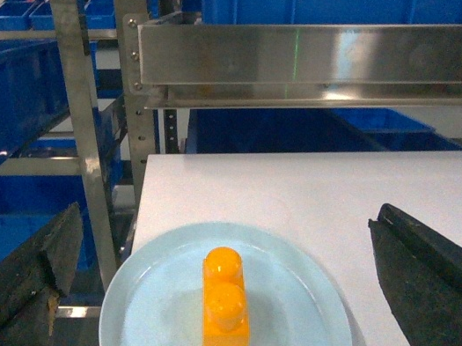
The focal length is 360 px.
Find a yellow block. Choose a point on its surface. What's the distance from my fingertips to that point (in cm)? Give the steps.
Where the fingertips would meet: pixel (222, 225), depth ≈ 10.0 cm
Yellow block: pixel (226, 311), depth ≈ 22.6 cm
Forward = object depth − fingertip depth = 22.6 − 10.0 = 12.6 cm
Right of the fingertips ≈ 1.4 cm
Down from the fingertips ≈ 8.3 cm
Distance = √(forward² + right² + down²) = √(12.6² + 1.4² + 8.3²) = 15.2 cm
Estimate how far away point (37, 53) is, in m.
0.700
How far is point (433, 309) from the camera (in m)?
0.079
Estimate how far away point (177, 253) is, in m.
0.332
